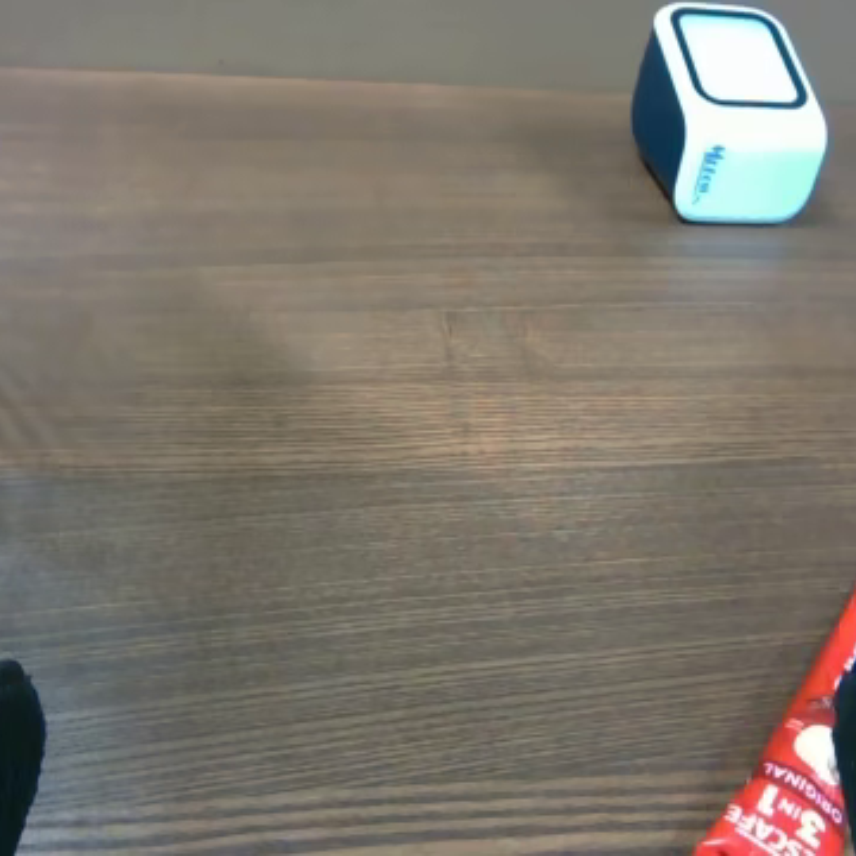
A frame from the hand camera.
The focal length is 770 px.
In the wrist camera image, the vertical offset of the small white scanner from the gripper's pointing line is 3.9 centimeters up.
Only counting the approach direction, the small white scanner is forward of the fingertip plane by 39.3 centimeters.
Relative to the jaws, the side-to-side position of the small white scanner is 15.9 centimeters right.
